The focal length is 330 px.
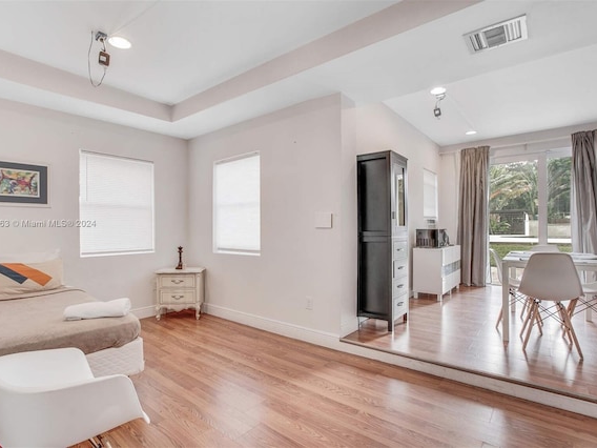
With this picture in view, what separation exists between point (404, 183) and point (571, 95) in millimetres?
2425

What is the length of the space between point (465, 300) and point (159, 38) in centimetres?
493

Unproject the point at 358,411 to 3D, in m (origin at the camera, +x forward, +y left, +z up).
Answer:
(2.18, -0.39, -1.22)

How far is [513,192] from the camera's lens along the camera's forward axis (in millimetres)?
5891

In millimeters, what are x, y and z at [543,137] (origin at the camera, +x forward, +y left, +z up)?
(5536, -4065, 1436)

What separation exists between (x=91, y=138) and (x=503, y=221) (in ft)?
21.5

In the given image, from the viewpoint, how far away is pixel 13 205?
3.41 metres

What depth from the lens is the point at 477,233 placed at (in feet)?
19.5

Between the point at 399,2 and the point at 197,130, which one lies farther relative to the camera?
the point at 197,130

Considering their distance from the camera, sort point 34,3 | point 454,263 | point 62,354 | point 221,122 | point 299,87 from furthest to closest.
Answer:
point 454,263 → point 221,122 → point 299,87 → point 34,3 → point 62,354

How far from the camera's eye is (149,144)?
14.8 ft

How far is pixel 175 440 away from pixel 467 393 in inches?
77.9

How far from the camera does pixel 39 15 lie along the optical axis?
243 cm

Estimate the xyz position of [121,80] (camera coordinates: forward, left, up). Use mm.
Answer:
(3483, 1852, 1500)

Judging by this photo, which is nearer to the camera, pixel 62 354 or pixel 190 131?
pixel 62 354

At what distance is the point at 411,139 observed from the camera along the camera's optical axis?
526 centimetres

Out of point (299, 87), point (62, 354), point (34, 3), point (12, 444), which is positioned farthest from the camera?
point (299, 87)

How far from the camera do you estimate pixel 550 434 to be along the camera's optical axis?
194 centimetres

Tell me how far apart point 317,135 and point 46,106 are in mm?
2930

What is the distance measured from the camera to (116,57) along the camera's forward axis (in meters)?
3.02

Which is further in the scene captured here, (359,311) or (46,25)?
(359,311)

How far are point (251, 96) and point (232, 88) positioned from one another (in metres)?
0.24

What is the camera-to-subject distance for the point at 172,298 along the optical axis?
435cm
